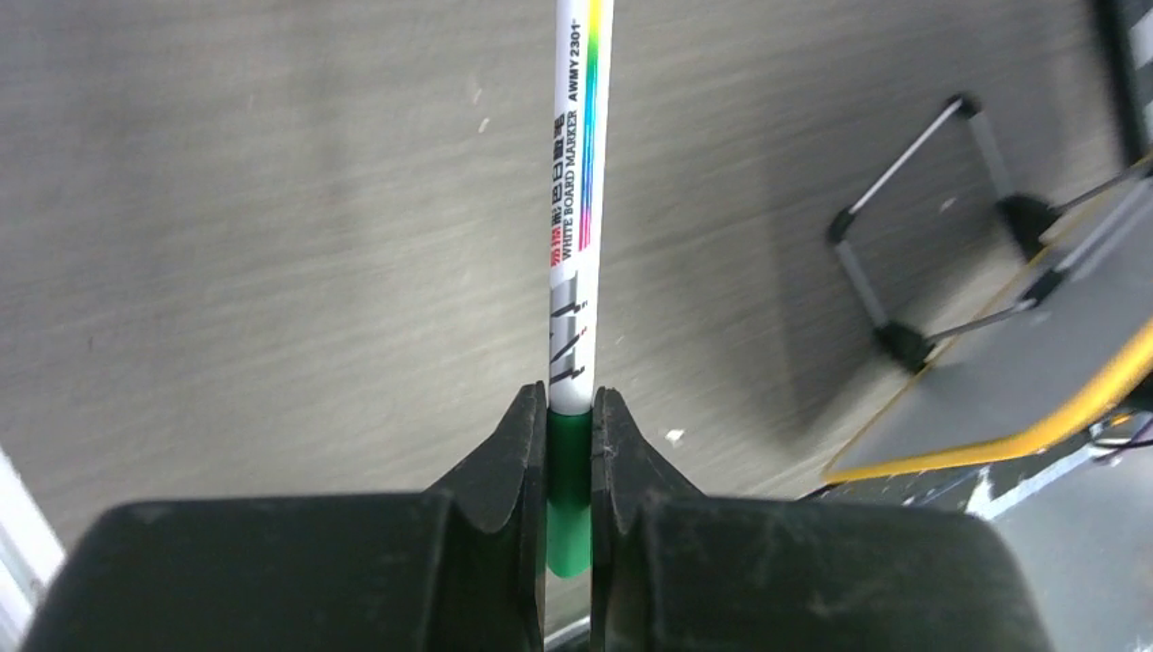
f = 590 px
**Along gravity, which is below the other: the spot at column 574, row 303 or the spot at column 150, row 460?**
spot at column 150, row 460

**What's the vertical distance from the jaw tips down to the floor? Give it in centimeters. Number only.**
17.6

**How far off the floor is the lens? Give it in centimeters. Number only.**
30.6

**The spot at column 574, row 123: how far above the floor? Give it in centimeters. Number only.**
20.3

